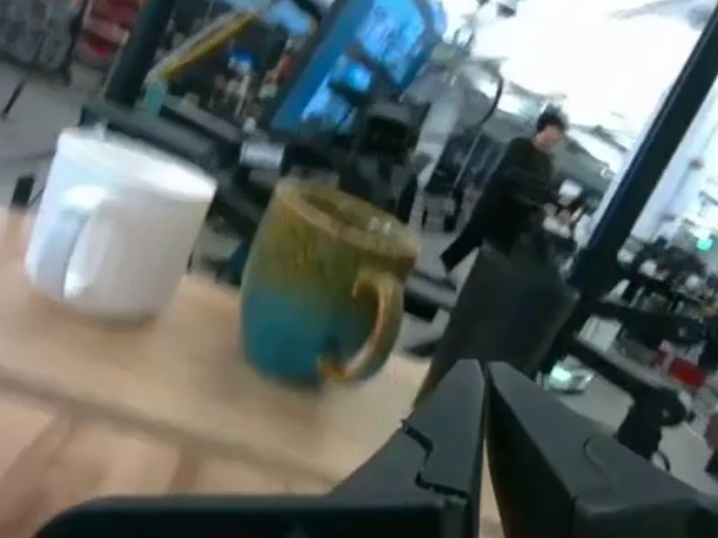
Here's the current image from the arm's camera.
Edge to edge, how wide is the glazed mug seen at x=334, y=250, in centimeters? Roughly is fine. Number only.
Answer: 10
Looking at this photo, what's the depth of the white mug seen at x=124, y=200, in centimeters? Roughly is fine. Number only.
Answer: 28
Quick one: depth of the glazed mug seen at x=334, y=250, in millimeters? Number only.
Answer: 304
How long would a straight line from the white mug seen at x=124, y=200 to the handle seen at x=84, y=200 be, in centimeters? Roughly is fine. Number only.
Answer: 2
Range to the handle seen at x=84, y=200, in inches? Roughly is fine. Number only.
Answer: 11
